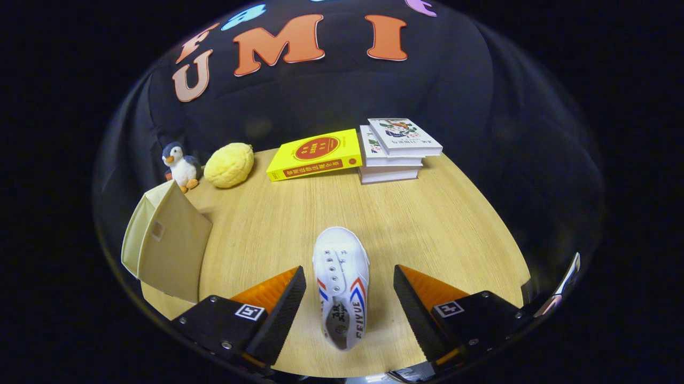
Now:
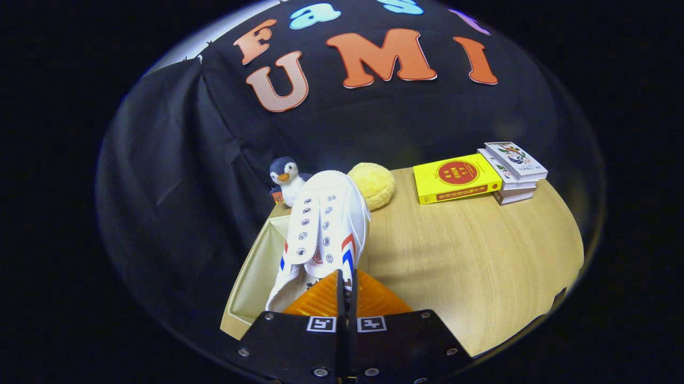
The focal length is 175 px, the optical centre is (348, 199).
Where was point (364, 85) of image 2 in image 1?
[251, 72]
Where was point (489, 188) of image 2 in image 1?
[345, 163]
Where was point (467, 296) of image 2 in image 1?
hidden
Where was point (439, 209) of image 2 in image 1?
[287, 186]
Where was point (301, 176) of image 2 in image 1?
[185, 159]
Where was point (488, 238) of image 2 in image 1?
[327, 219]
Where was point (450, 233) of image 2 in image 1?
[284, 212]
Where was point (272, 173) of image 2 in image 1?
[163, 156]
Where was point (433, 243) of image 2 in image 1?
[264, 220]
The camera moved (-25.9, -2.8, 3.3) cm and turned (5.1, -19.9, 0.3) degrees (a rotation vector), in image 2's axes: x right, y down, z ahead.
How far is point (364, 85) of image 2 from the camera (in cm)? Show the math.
Match in image 1: (251, 72)
Lens distortion: too large to triangulate
Depth ~ 51.5 cm
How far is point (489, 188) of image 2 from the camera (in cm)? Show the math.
Match in image 1: (345, 163)
Lens distortion: too large to triangulate
Depth ~ 38.1 cm
